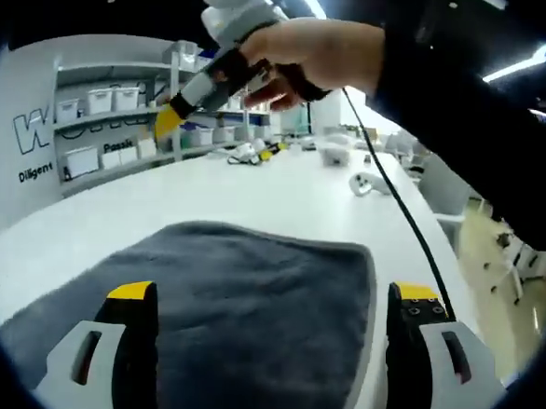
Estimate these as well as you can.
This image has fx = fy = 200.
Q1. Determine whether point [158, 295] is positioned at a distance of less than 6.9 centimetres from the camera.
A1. no

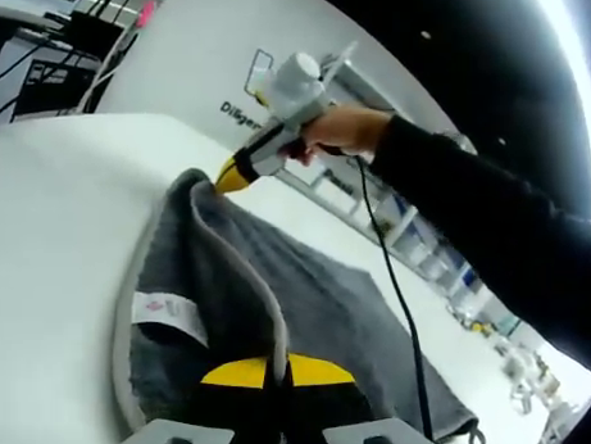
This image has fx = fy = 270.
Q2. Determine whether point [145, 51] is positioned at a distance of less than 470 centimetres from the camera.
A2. yes

